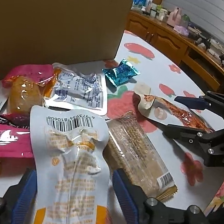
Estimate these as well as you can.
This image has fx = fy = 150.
Q: 20 centimetres — is point (135, 132) closer than that to the camera? Write 1 for yes and 0 for no.
A: 1
Q: 20 centimetres — is the pink pack at pixel (7, 138) closer than that to the camera? Write 1 for yes and 0 for no.
A: 1
Q: 40 centimetres — is the tall cardboard box at pixel (19, 40) closer than that to the camera? Write 1 for yes and 0 for no.
A: 1
Q: 32 centimetres — is the brown cracker pack at pixel (137, 155) closer than that to the camera? Write 1 for yes and 0 for no.
A: 1
